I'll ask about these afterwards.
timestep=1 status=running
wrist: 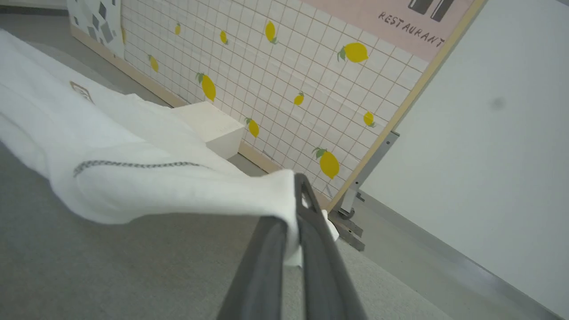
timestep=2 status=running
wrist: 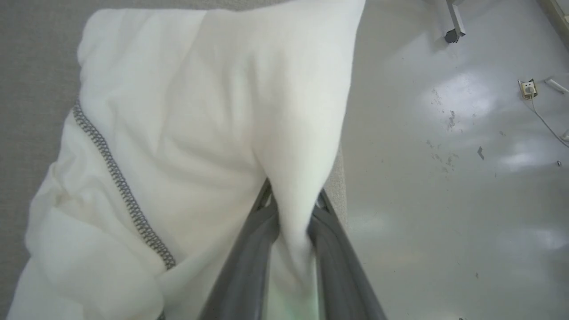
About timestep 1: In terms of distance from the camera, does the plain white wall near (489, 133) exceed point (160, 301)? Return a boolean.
True

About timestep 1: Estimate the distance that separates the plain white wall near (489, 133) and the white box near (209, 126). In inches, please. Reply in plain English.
37.3 in

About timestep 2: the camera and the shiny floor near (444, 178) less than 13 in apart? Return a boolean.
False

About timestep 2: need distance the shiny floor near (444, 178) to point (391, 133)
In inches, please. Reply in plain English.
10.8 in or so.

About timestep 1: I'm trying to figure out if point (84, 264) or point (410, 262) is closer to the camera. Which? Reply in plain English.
point (84, 264)

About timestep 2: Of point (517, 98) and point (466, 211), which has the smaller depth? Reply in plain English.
The nearer one is point (466, 211).

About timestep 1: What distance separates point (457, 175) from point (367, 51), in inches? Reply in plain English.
Approximately 21.6 in.

